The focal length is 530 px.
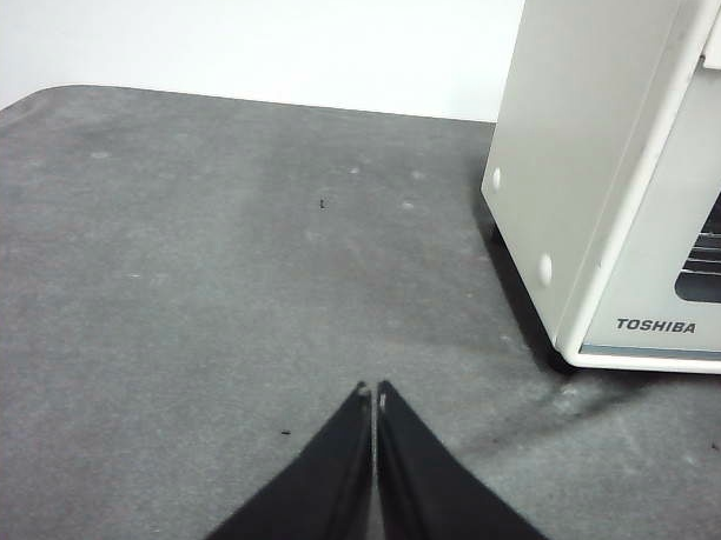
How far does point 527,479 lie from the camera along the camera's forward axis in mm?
243

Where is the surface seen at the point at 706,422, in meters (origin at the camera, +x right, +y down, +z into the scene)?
(0.185, 0.082, 0.282)

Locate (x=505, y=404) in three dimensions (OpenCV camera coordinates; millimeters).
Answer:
(77, 71, 282)

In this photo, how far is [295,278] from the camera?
1.182 feet

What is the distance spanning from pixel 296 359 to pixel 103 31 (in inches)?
20.92

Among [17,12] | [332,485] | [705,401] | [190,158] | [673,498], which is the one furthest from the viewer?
[17,12]

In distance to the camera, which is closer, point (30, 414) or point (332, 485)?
point (332, 485)

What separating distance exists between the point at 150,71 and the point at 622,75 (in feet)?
1.906

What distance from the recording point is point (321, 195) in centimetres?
47.2

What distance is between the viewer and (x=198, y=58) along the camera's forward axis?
2.115 feet

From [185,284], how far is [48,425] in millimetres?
119

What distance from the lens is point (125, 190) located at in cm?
44.5

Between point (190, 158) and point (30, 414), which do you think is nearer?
point (30, 414)

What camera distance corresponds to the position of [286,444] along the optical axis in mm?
248

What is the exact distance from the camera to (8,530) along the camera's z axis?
0.670 feet

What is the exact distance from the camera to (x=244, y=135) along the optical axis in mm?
576

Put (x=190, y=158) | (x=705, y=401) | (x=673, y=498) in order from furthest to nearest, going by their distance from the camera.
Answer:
1. (x=190, y=158)
2. (x=705, y=401)
3. (x=673, y=498)

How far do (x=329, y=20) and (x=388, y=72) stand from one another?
0.298 feet

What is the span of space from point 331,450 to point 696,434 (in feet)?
0.870

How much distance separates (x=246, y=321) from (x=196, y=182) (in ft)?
0.650

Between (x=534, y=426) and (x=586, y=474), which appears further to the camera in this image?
(x=534, y=426)

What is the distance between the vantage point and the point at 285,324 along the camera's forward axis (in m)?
0.320

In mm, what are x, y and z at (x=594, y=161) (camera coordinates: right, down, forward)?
(109, -51, 248)
